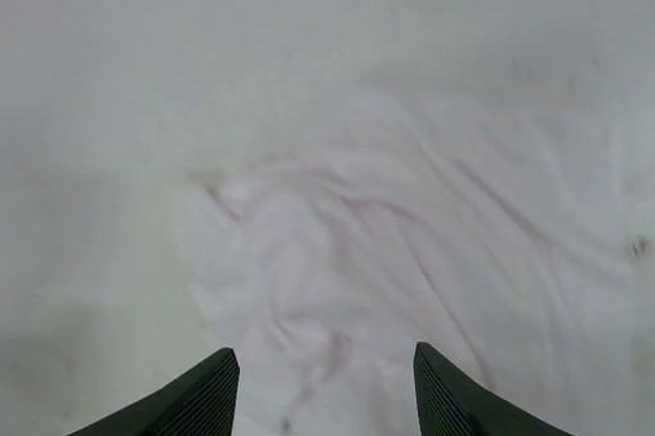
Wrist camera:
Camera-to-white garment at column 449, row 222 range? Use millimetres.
Around 246 mm

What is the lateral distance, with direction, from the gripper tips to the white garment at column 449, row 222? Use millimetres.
Right 58 mm

